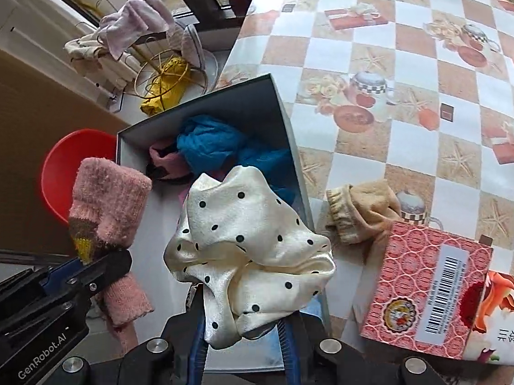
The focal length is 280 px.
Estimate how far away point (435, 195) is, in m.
0.277
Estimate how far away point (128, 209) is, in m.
0.160
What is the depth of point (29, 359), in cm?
8.6
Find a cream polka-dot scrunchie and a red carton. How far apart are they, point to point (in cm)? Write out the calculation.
Cream polka-dot scrunchie: at (242, 242), depth ≈ 9.2 cm
Red carton: at (433, 271), depth ≈ 14.4 cm
Gap across the image ≈ 11.9 cm
Depth gap = 14.4 - 9.2 = 5.2 cm
Straight-line distance = √(gap across the image² + depth gap²) = √(11.9² + 5.2²) = 13.0 cm
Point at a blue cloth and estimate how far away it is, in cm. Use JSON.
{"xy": [207, 141], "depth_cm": 30.8}
